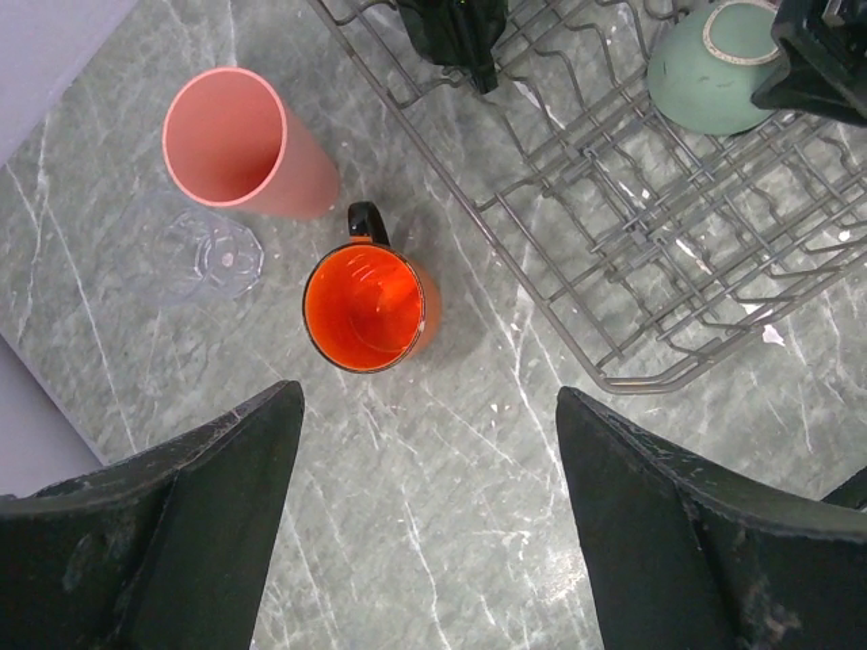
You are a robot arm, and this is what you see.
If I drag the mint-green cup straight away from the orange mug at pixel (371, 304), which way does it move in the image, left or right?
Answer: right
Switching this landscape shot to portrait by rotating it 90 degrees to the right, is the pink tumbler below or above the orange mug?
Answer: above
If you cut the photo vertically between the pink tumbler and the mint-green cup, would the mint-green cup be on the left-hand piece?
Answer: no
